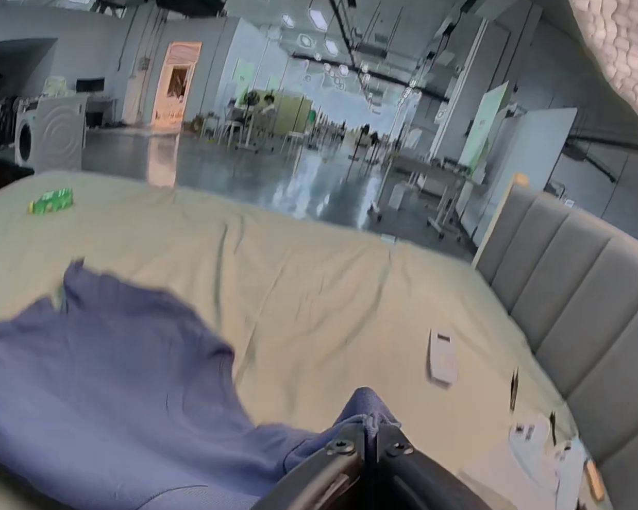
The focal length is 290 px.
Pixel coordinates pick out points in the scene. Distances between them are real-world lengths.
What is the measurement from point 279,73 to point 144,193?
680.5cm

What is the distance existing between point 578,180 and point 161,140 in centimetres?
1005.3

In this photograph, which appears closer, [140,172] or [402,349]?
[402,349]

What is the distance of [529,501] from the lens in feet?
0.693

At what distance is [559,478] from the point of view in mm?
228

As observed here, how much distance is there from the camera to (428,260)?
0.921 meters

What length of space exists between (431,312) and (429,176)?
8.916 feet

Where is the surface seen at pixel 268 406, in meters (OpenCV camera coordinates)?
(-0.070, 0.186, 0.334)

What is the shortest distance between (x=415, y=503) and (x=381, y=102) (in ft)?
24.594

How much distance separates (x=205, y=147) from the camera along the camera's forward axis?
4.816 metres

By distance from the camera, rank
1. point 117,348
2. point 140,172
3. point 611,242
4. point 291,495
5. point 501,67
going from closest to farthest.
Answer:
point 291,495, point 117,348, point 611,242, point 140,172, point 501,67

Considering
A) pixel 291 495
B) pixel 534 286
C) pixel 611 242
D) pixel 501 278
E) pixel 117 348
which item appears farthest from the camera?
pixel 501 278

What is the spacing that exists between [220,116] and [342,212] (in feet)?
15.231

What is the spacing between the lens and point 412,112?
626.0 cm

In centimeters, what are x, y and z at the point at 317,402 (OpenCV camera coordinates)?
(-0.8, 19.2, 35.3)

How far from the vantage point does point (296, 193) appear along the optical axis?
10.847 feet

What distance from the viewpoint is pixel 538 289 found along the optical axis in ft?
1.907

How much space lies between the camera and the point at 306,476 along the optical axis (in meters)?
0.065

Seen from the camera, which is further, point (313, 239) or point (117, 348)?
point (313, 239)

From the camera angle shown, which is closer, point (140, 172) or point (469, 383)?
point (469, 383)

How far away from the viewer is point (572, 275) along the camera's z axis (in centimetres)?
47.7

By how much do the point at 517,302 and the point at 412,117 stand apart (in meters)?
6.776

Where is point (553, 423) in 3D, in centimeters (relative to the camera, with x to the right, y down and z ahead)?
(41.2, 29.1, 34.2)
